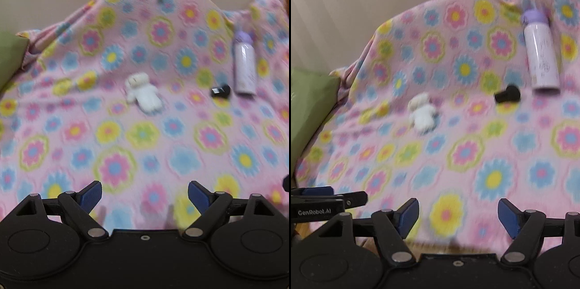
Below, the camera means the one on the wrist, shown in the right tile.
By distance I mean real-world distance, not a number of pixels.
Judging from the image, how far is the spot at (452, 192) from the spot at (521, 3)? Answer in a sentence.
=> A straight line from the spot at (452, 192) to the spot at (521, 3) would be 0.439 m long.
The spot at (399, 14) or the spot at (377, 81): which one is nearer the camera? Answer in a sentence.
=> Between the spot at (399, 14) and the spot at (377, 81), the lens is nearest to the spot at (399, 14).
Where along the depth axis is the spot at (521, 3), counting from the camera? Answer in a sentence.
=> The spot at (521, 3) appears at a camera distance of 0.326 m.
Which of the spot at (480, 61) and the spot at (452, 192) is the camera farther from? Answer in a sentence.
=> Of the spot at (480, 61) and the spot at (452, 192), the one with the larger depth is the spot at (480, 61).
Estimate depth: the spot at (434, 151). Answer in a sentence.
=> The spot at (434, 151) lies at roughly 0.372 m from the camera.
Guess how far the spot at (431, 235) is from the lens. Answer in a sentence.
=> The camera sees the spot at (431, 235) at a depth of 0.246 m.
